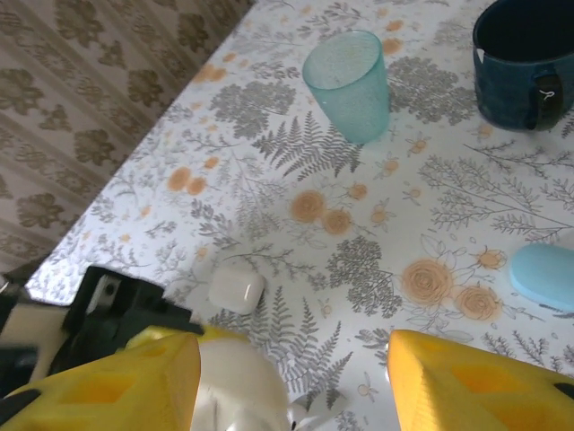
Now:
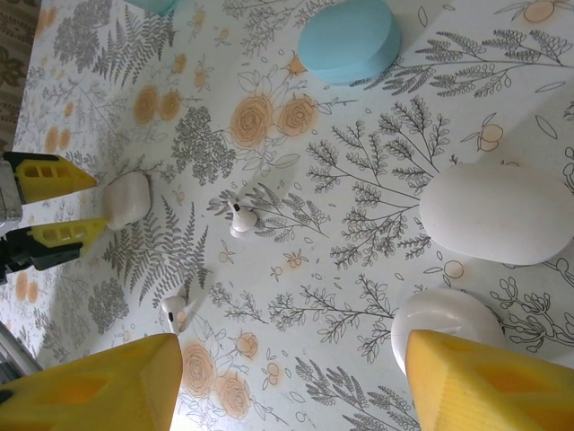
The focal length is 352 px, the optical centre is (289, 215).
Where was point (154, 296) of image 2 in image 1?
hidden
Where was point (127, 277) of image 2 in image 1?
hidden
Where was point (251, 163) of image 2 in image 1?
[418, 320]
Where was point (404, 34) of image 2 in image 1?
out of view
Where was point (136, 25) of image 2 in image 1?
[317, 134]
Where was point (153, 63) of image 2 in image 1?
[327, 175]
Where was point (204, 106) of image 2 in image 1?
[376, 242]
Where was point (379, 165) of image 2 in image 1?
hidden
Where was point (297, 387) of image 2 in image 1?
out of view
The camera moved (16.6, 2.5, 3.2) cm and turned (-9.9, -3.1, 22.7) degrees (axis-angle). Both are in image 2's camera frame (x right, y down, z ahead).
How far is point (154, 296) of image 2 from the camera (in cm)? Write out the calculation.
Match in image 1: hidden, so can't triangulate
Depth: about 30.8 cm
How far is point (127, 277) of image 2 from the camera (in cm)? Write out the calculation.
Match in image 1: hidden, so can't triangulate
Depth: about 33.4 cm
